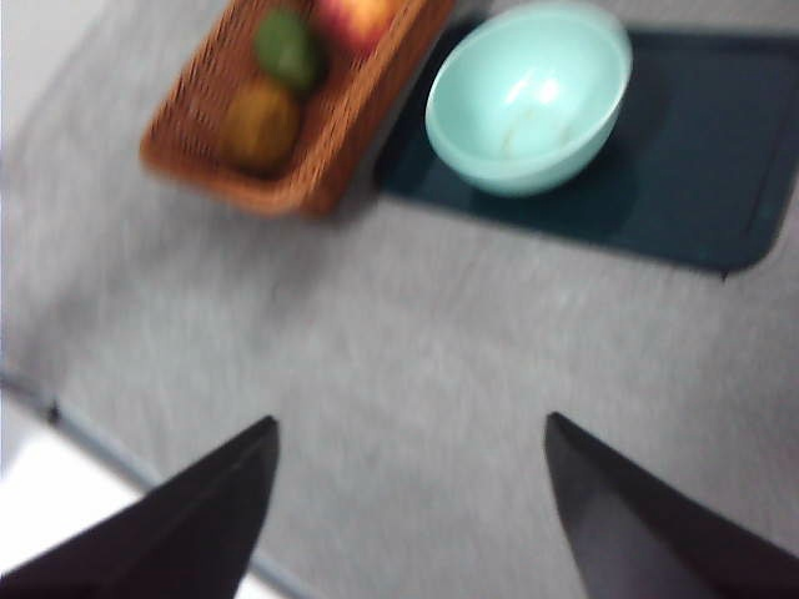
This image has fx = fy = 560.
- sideways move needed to align with the dark teal slab?
- right: 166 millimeters
- Does the teal bowl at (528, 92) lie on the left-hand or right-hand side of the gripper?
- right
- how far ahead of the gripper tips is the teal bowl along its axis
- about 316 millimeters
- if the hand moves 100 millimeters straight ahead, does it still fall short of the dark teal slab
- yes
